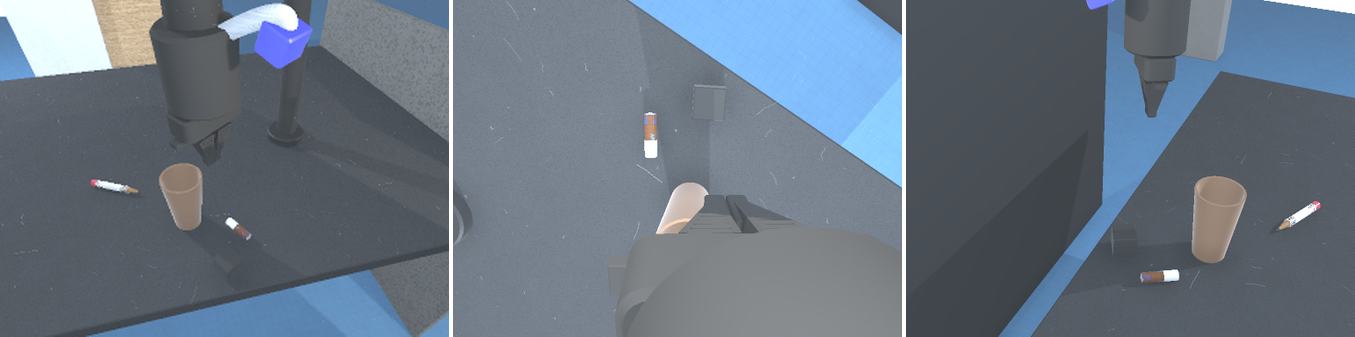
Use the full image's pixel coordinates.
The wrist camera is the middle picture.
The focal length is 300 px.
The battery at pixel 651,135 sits 13.5 inches from the camera.
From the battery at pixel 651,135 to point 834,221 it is 10.0 inches.
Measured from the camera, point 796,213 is 15.0 inches away.
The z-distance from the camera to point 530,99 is 13.8 inches.
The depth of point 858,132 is 37.2 inches.
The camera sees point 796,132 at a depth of 13.7 inches.
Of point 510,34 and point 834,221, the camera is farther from point 834,221.
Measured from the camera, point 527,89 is 13.7 inches away.
